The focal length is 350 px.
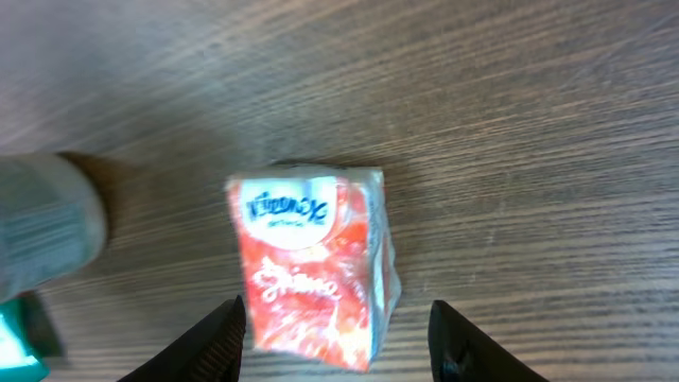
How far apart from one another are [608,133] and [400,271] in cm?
8.5

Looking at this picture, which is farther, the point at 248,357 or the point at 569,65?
the point at 248,357

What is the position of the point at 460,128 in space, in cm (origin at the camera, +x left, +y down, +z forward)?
(-4.4, -2.2, 12.0)

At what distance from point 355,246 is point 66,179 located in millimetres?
152

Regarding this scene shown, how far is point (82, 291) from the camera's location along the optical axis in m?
0.21

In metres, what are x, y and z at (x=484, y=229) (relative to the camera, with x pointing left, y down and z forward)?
(-0.054, 0.014, 0.126)

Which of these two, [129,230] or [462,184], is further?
[129,230]

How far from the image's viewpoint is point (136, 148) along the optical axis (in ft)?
0.55

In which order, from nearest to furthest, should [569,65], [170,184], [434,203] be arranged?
[569,65] < [434,203] < [170,184]

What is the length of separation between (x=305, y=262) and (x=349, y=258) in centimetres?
1.6

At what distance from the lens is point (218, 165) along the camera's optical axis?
0.512ft

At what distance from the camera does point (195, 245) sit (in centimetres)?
17.1

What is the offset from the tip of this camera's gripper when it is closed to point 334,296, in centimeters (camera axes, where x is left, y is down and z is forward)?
(0.0, 0.2, 2.4)

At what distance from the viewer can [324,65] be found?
131 millimetres

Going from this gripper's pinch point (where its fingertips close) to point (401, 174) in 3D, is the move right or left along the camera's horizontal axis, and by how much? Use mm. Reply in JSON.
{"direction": "right", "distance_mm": 25}

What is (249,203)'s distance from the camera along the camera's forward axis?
4.76 inches

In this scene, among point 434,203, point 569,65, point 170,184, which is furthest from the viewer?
point 170,184

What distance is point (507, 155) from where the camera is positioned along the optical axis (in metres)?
0.12

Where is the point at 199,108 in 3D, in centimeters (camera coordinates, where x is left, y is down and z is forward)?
(6.0, -3.6, 15.2)

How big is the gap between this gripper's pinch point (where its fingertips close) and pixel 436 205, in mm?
59

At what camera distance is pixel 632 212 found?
0.11m

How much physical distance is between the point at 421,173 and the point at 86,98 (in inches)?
6.64

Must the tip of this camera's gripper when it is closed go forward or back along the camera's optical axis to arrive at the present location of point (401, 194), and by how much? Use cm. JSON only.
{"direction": "forward", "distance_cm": 3.8}

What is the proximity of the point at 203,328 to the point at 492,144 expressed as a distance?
0.10m

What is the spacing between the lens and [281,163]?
14.6cm

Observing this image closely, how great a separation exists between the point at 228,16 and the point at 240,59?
17 millimetres

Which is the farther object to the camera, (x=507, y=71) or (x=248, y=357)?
(x=248, y=357)
